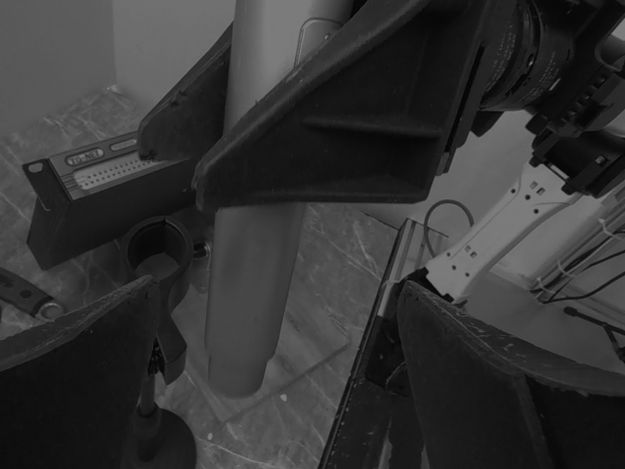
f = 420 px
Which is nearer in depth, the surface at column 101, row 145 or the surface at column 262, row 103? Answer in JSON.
{"answer": "surface at column 262, row 103"}
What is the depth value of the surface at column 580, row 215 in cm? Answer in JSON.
{"answer_cm": 74.1}
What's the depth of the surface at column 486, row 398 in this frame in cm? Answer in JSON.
{"answer_cm": 8.1}
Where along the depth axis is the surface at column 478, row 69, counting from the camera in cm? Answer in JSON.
{"answer_cm": 13.8}
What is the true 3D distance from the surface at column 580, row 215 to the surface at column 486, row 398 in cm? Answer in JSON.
{"answer_cm": 79.0}
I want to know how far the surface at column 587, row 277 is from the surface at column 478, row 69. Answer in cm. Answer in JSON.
{"answer_cm": 85.1}
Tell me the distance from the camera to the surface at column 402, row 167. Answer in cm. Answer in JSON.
{"answer_cm": 14.8}
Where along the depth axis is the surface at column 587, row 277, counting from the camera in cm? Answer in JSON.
{"answer_cm": 82.9}
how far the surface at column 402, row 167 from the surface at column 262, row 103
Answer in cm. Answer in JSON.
{"answer_cm": 5.8}
